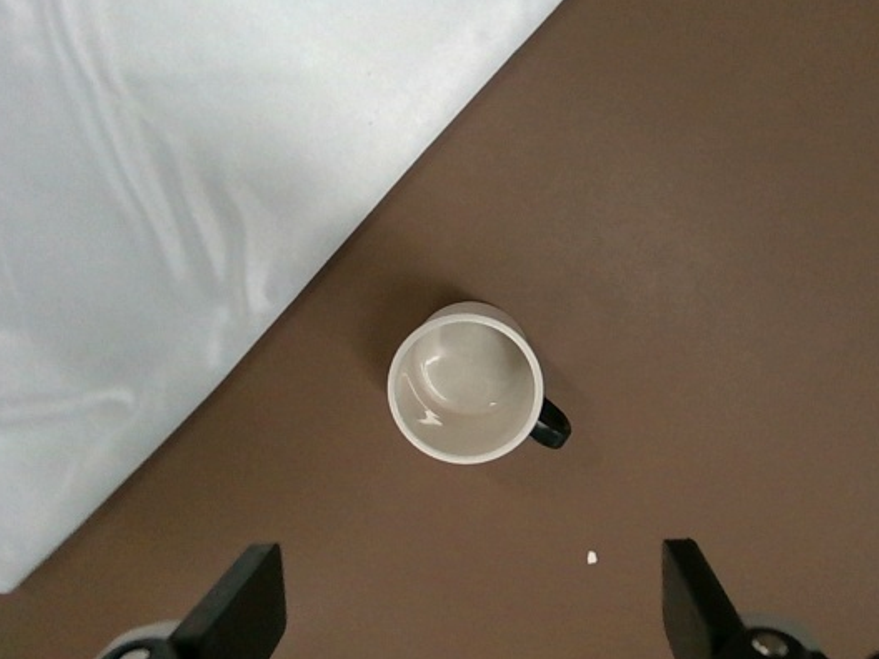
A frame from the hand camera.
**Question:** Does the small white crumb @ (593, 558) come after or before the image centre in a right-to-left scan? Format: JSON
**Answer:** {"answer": "before"}

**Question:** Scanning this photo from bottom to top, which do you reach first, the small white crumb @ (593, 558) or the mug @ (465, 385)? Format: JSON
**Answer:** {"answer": "the small white crumb"}

